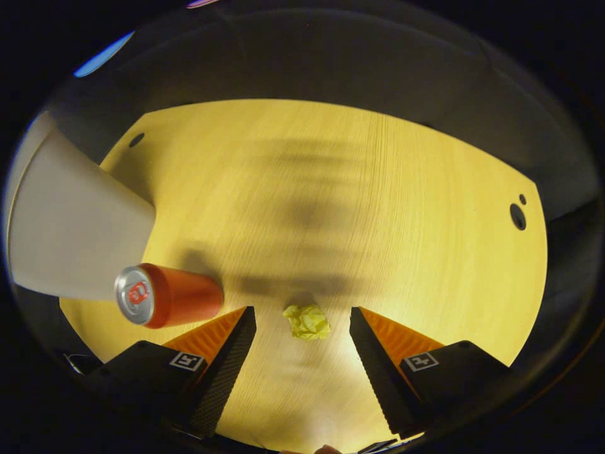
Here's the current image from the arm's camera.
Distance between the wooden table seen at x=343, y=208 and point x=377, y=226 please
2.1 inches
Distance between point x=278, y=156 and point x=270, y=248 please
6.5 inches
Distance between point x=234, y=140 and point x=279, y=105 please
5.2 inches
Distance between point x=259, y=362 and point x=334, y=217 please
9.8 inches
